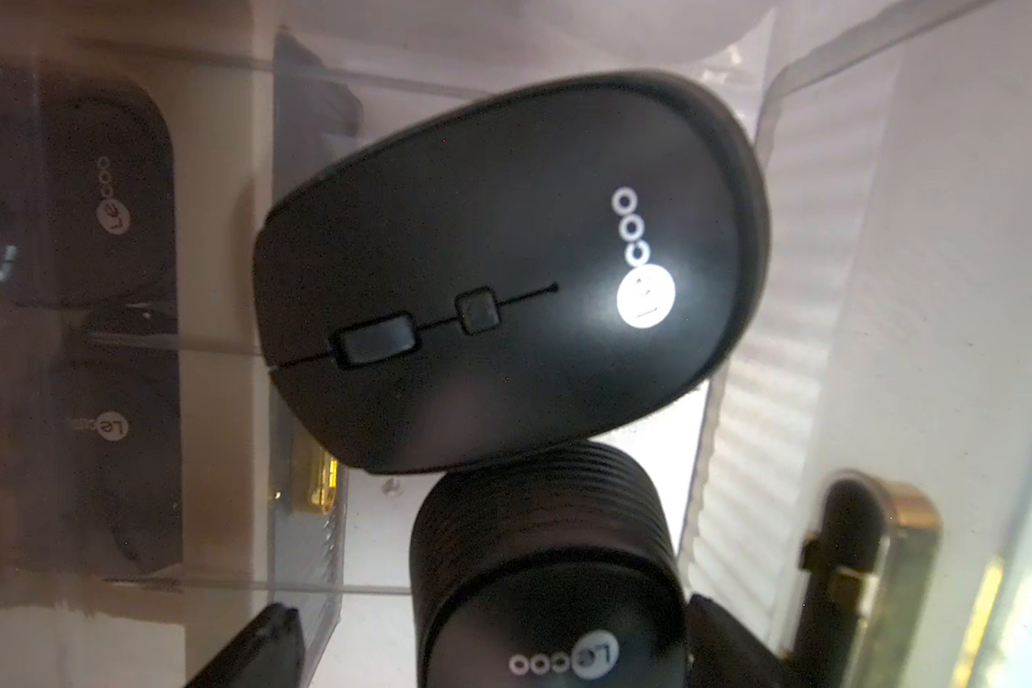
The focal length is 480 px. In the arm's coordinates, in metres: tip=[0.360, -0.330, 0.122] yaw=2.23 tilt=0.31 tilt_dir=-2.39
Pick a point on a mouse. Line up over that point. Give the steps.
Mouse: pixel (548, 652)
Spot straight below the gripper: (487, 631)
Gap right in the image ≈ 0.012 m
Gap up in the image ≈ -0.002 m
Image right, in the arm's axes = (cos(yaw), sin(yaw)) = (cos(2.23), sin(2.23)) = (-0.612, 0.790)
Image up, in the arm's axes = (-sin(yaw), cos(yaw)) = (-0.790, -0.612)
Move = gap right × image right + gap up × image up = 0.012 × (-0.612, 0.790) + (-0.002) × (-0.790, -0.612) = (-0.006, 0.011) m
New position = tip + move = (0.360, -0.330) + (-0.006, 0.011) = (0.354, -0.319) m
Length of the move = √((-0.006)² + 0.011²) = 0.013 m
Lined up before moving (within 0.02 m)? 0.013 < 0.02, so yes
